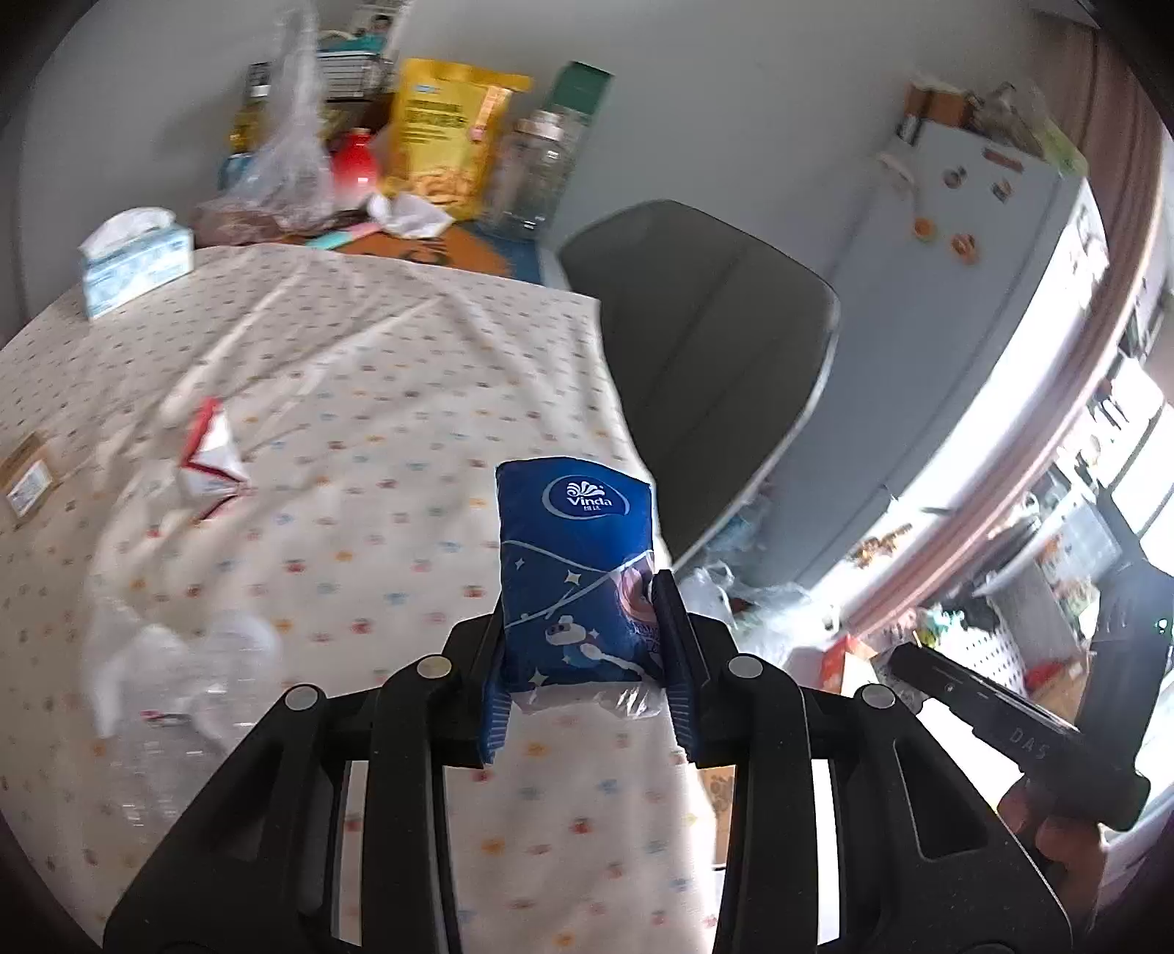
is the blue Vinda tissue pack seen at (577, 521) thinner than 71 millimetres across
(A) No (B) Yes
(B) Yes
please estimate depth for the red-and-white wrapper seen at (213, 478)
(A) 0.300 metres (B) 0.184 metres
(B) 0.184 metres
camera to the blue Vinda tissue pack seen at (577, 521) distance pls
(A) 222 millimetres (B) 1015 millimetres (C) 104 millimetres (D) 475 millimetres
(C) 104 millimetres
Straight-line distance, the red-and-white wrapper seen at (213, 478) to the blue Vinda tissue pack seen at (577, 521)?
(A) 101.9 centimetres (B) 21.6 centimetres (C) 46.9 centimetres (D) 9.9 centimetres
(B) 21.6 centimetres
